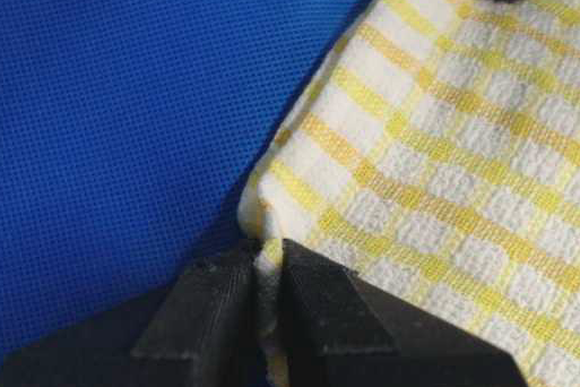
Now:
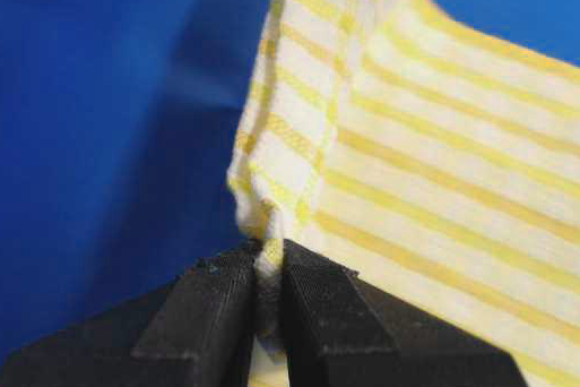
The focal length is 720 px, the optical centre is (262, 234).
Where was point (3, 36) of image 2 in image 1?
out of view
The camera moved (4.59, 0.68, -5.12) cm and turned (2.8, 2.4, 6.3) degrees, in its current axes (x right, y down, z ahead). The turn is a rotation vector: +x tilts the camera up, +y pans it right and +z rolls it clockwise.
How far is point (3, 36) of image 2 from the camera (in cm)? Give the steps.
Same point in image 1: out of view, so can't triangulate
Depth by eye ≈ 23.8 cm
